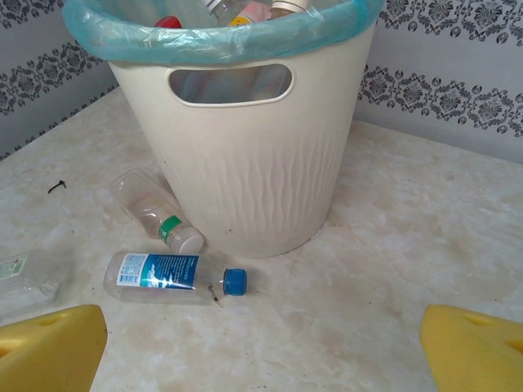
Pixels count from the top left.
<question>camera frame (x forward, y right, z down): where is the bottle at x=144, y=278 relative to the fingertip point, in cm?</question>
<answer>(26.6, -13.2, 5.3)</answer>
